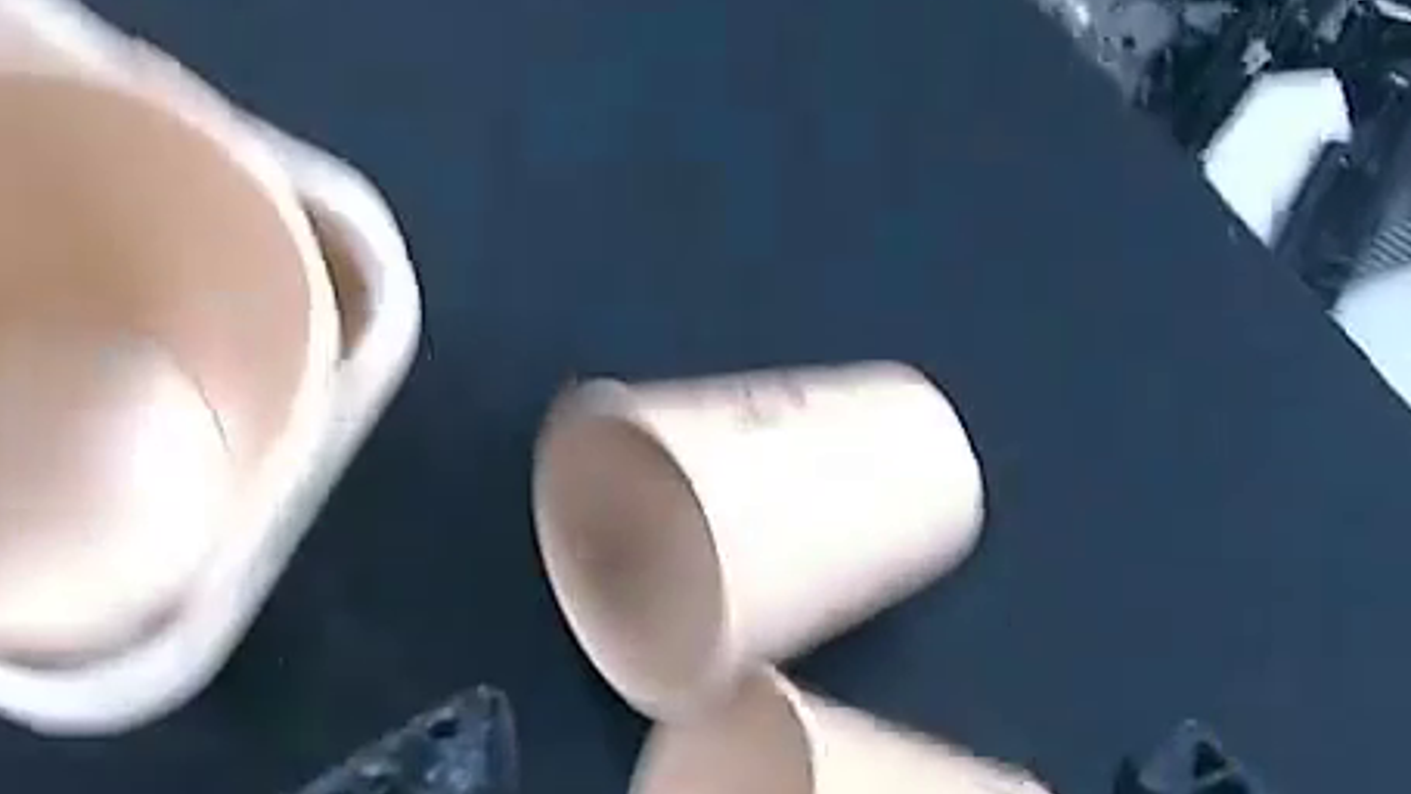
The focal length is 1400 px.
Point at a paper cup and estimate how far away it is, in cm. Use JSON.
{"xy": [727, 522], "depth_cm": 30.2}
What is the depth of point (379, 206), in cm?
36.0
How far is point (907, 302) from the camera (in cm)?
41.8
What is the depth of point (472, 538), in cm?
36.1
